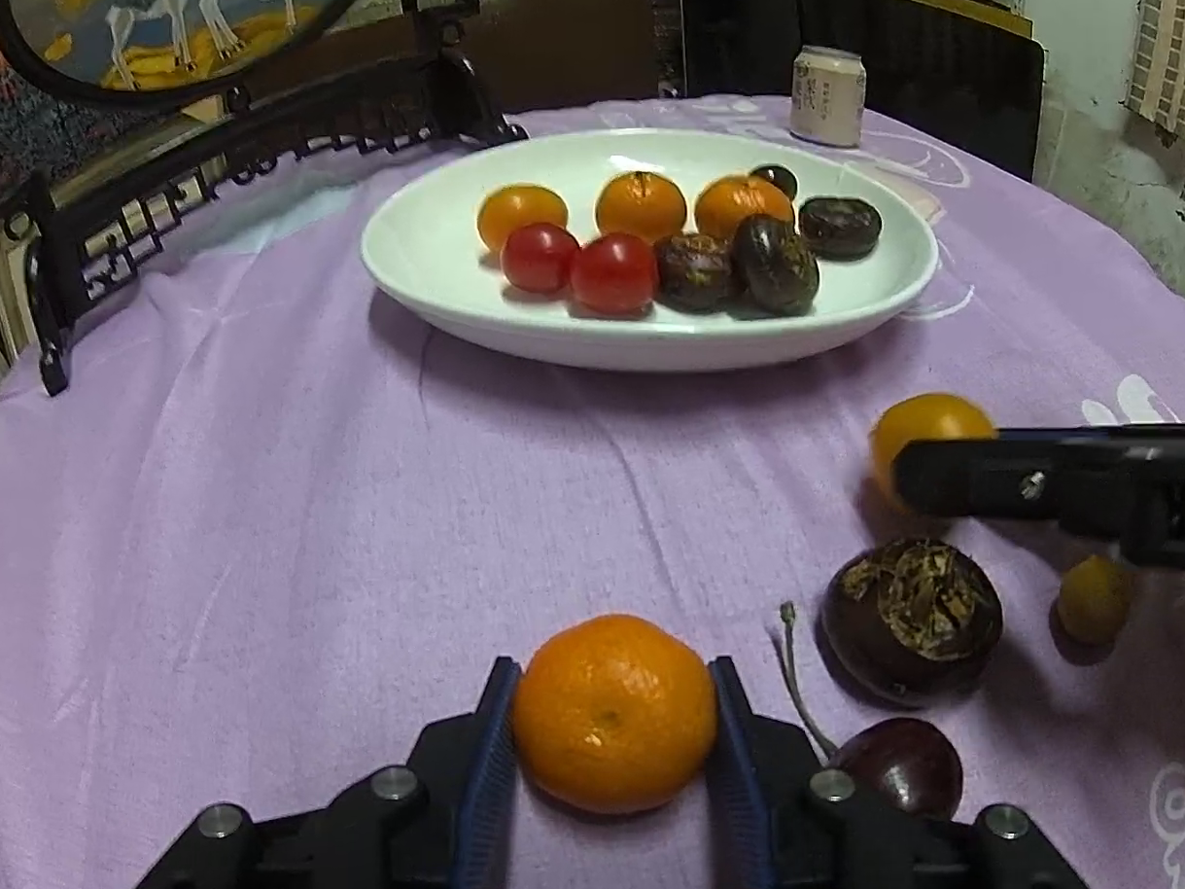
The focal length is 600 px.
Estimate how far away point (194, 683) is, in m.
0.13
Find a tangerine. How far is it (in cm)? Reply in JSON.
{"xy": [612, 714], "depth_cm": 9.9}
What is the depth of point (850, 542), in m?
0.15
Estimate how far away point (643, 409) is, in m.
0.19
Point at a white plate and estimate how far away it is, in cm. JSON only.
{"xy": [436, 253], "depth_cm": 24.9}
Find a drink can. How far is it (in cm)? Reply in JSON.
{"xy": [823, 108], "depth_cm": 39.5}
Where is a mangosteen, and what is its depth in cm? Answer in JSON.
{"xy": [913, 622], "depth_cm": 11.3}
